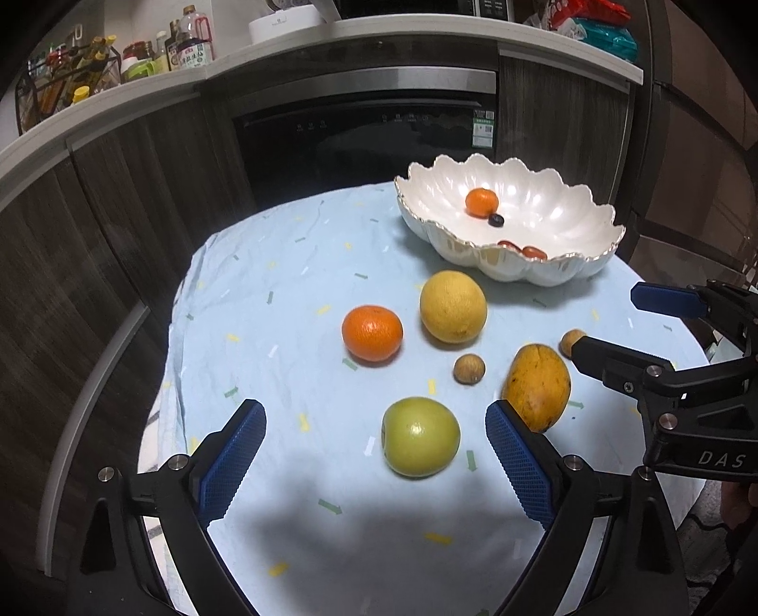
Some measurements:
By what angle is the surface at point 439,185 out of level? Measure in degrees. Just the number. 44
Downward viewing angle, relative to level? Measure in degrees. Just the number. 45
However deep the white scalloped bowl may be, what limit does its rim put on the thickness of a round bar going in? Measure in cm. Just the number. 27
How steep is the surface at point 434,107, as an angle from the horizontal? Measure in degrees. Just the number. 88
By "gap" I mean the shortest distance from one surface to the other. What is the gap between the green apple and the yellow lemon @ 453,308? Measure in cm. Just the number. 7
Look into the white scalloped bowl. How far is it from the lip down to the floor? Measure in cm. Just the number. 6
